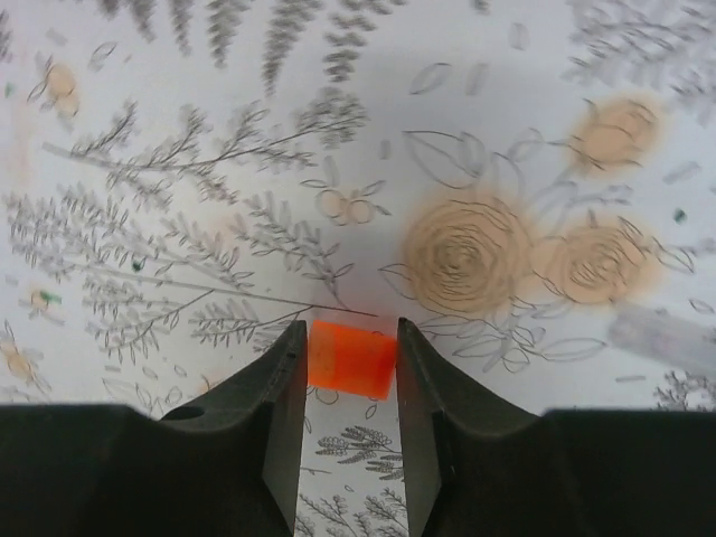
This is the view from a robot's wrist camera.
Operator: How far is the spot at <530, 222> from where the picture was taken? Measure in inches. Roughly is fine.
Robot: Close to 5 inches.
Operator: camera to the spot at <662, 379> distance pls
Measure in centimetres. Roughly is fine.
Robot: Estimated at 15 centimetres.
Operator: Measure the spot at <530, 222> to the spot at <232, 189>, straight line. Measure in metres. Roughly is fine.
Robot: ~0.10 metres
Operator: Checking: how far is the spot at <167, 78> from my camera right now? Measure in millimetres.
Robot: The depth is 145 millimetres.
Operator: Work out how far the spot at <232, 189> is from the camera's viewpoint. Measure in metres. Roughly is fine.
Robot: 0.15 metres or so.
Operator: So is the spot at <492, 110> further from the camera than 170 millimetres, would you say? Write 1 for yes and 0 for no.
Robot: 0
